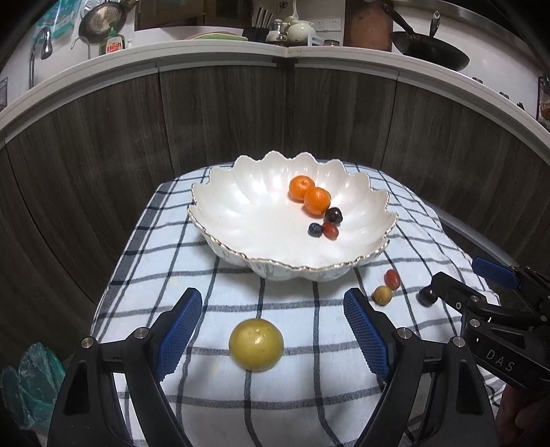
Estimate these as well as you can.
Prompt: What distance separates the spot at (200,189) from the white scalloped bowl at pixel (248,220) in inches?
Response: ~3.5 inches

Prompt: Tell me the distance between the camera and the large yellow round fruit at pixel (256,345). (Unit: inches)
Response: ~5.9 inches

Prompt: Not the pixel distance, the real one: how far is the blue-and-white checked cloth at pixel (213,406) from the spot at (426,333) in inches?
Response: ~9.4 inches

